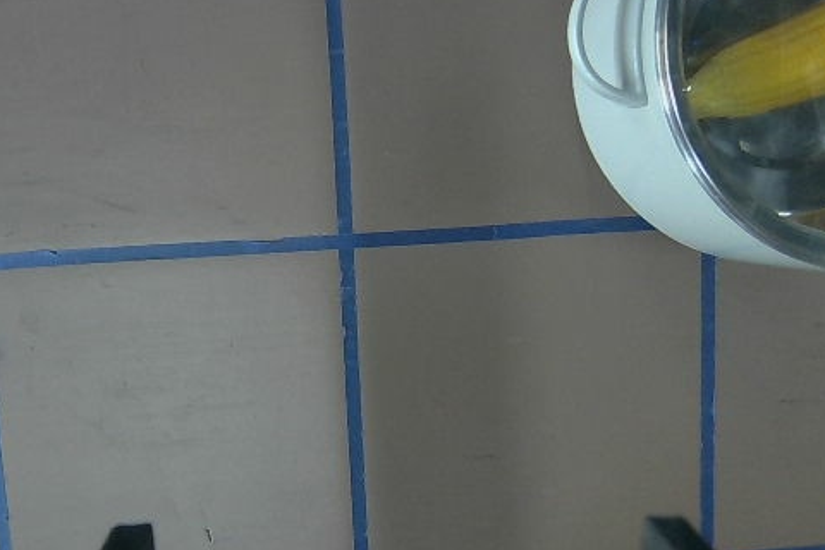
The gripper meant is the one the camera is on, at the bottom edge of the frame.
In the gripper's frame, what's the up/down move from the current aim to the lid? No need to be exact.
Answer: up by 6 inches
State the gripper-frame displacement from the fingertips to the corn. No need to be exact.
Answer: right by 10 inches, up by 5 inches, forward by 11 inches
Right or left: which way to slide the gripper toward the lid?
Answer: right
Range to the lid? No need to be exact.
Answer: 19 inches
